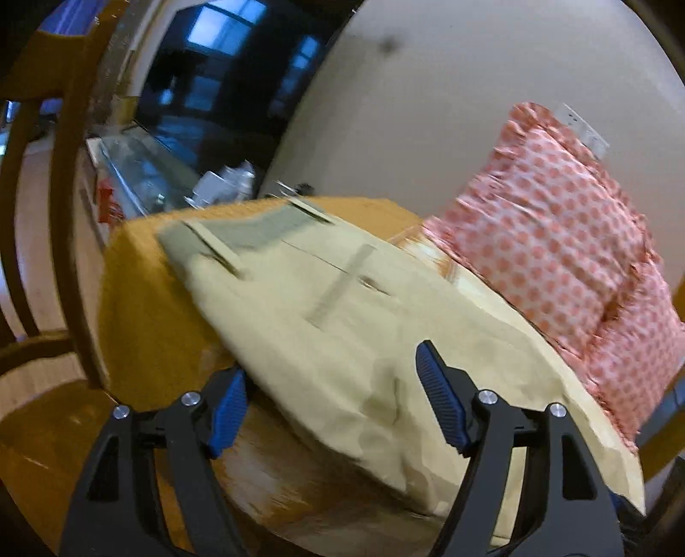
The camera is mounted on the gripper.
what depth is the point at [209, 209] at 8.4 inches.
Depth estimate for the point at [455, 257], please. 19.1 inches.
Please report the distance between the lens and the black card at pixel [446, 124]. The camera can't see the black card from here.
Where in the image do you see the pants, and how far from the camera (in inches)? [343, 326], 5.8 inches
